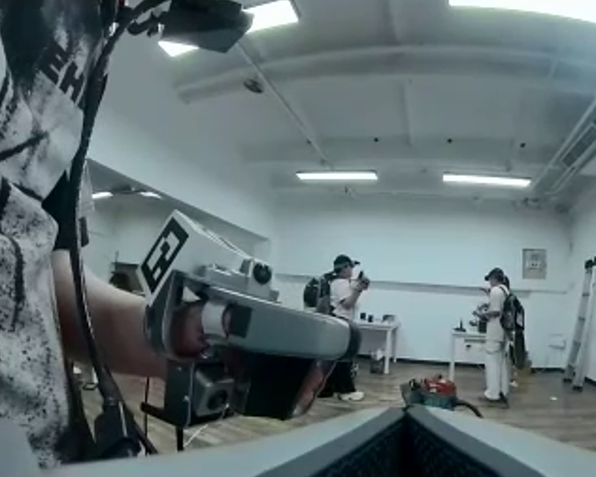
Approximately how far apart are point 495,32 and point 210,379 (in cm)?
315.6

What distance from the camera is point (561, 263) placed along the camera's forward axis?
3479mm

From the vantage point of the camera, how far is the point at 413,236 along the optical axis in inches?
187.91

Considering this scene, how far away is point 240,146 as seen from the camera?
5.071 meters

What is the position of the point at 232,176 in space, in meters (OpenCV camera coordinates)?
(-1.097, -1.024, 5.002)

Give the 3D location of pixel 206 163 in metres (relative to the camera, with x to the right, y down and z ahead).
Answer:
(-1.391, -1.116, 4.487)

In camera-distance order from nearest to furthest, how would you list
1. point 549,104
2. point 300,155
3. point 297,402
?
1. point 297,402
2. point 549,104
3. point 300,155

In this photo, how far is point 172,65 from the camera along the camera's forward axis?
3.474 m

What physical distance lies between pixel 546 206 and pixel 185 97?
597.1cm

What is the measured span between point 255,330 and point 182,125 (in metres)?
4.449

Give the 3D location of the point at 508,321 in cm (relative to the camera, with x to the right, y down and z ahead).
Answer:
(213.0, 85.8, 232.1)

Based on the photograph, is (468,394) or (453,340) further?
(453,340)

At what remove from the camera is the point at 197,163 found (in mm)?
4333

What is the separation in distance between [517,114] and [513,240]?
2.368 m

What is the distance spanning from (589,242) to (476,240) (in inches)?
75.83

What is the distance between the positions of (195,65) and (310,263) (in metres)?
3.683

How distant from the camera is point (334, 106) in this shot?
3614 millimetres

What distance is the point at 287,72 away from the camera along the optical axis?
3.227 metres

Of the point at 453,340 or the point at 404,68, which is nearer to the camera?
the point at 404,68

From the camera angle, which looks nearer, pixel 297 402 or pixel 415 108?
pixel 297 402

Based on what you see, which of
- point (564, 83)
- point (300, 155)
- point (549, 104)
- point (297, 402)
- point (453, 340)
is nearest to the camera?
point (297, 402)

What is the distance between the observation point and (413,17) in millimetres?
2135

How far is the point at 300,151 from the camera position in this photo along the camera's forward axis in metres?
4.768
